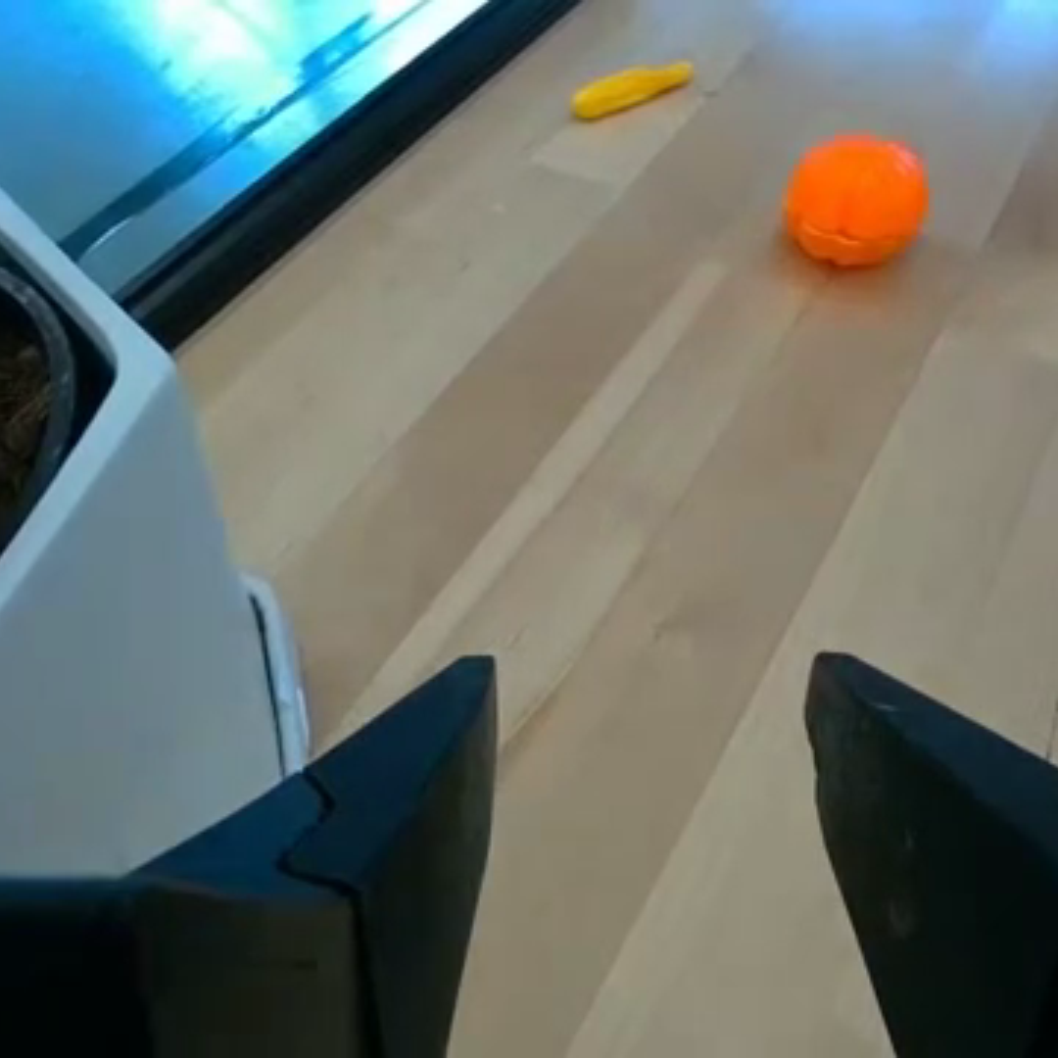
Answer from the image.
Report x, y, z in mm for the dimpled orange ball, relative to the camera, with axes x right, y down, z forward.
(109, -124, 348)
